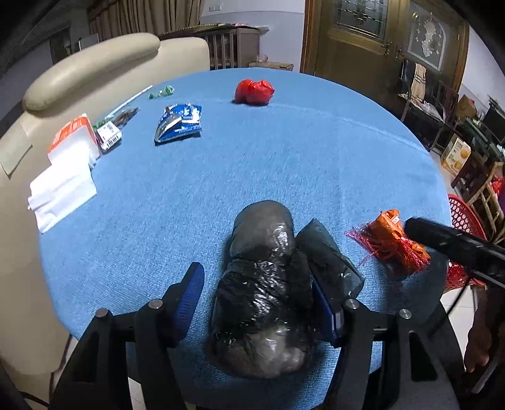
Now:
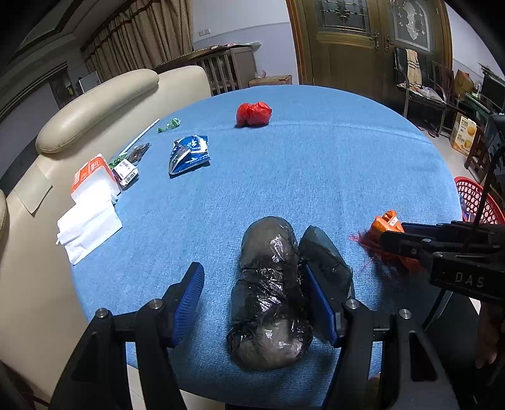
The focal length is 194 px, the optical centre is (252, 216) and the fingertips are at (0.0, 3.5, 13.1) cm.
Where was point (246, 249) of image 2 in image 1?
[241, 236]
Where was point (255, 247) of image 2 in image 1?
[253, 235]
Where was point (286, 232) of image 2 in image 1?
[289, 221]
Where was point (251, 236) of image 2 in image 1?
[247, 221]
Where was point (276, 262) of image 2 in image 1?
[278, 256]
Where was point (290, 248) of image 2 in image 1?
[293, 240]
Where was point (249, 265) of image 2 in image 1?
[245, 255]
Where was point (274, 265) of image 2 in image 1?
[275, 260]
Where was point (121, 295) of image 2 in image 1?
[88, 273]
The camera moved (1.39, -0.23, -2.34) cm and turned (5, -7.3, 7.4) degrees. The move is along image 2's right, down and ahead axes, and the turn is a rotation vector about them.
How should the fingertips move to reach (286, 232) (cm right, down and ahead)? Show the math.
In image 1: (289, 221)
Lens distortion: small
Corrected for the turn = (289, 221) rotated by (-5, 7.3, -7.4) degrees = (317, 232)
Parallax in x = 317 - 286 = 31 px
Pixels from centre = 317 - 252 = 65 px
Depth = (focal length · move right - pixels from centre · move ahead) / parallax = (194 · 1.39 - 65 · (-2.34)) / 31 = (269.66 - (-152.1)) / 31 = 421.76 / 31 = 13.6 cm
Right of the camera = (x - centre x) · depth / focal length = (286 - 252) · 13.6 / 194 = 2.4 cm
Down from the camera = (y - centre y) · depth / focal length = (232 - 216) · 13.6 / 194 = 1.1 cm
From the fingertips = (right, down, depth) - fingertips = (2.4, 1.1, 13.6) - (0.0, 3.5, 13.1) = (2.4, -2.4, 0.5) cm
Between the fingers? no
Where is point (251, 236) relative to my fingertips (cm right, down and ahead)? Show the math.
In image 1: (247, 221)
Lens distortion: small
Corrected for the turn = (247, 221) rotated by (-5, 7.3, -7.4) degrees = (274, 237)
Parallax in x = 274 - 251 = 23 px
Pixels from centre = 274 - 252 = 22 px
Depth = (focal length · move right - pixels from centre · move ahead) / parallax = (194 · 1.39 - 22 · (-2.34)) / 23 = (269.66 - (-51.48)) / 23 = 321.14 / 23 = 14.0 cm
Right of the camera = (x - centre x) · depth / focal length = (251 - 252) · 14.0 / 194 = -0.1 cm
Down from the camera = (y - centre y) · depth / focal length = (236 - 216) · 14.0 / 194 = 1.4 cm
From the fingertips = (right, down, depth) - fingertips = (-0.1, 1.4, 14.0) - (0.0, 3.5, 13.1) = (-0.1, -2.1, 0.9) cm
Between the fingers? maybe
